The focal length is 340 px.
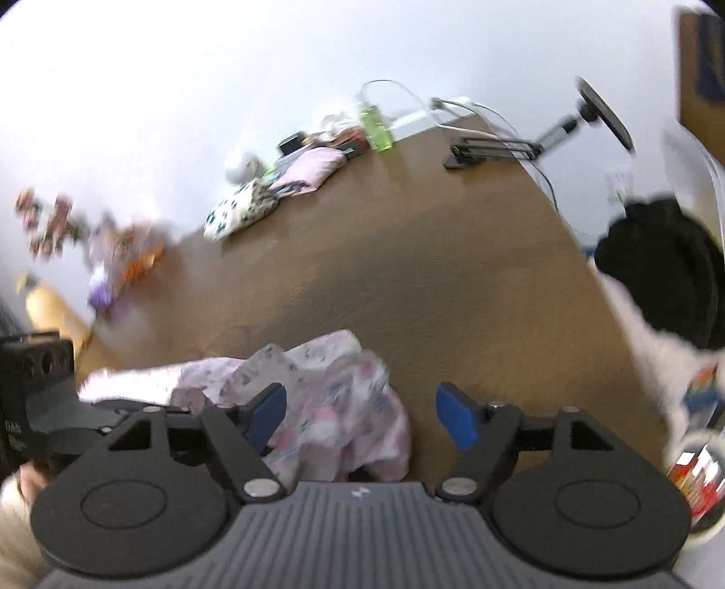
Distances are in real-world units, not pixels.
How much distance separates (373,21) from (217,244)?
23.85 inches

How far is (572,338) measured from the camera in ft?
0.592

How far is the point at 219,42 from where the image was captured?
58.0 centimetres

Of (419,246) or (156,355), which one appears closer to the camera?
(419,246)

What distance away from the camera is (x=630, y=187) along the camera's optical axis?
668mm

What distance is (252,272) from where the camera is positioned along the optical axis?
47.1 cm

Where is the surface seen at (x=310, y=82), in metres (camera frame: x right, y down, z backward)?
(-0.123, -0.524, -0.652)

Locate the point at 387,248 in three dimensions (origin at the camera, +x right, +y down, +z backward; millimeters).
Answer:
(25, -63, -347)

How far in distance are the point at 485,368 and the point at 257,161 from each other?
2.610 ft

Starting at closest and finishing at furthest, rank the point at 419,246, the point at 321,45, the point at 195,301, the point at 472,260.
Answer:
the point at 472,260 → the point at 419,246 → the point at 195,301 → the point at 321,45

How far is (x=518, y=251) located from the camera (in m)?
0.256

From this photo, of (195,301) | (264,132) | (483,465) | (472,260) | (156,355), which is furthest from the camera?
(264,132)

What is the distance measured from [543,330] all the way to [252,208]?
569 millimetres

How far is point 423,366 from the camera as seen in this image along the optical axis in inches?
8.65

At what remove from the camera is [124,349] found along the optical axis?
0.544 meters

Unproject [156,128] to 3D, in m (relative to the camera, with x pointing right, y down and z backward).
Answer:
(-0.595, -0.520, -0.741)

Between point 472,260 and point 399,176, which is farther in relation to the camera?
point 399,176

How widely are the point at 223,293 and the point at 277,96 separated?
0.532 meters

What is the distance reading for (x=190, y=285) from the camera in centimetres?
58.2

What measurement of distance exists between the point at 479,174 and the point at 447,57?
1.388 feet

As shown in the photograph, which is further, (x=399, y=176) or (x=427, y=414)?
(x=399, y=176)

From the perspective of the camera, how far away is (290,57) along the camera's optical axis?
611mm

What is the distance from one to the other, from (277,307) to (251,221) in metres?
0.350
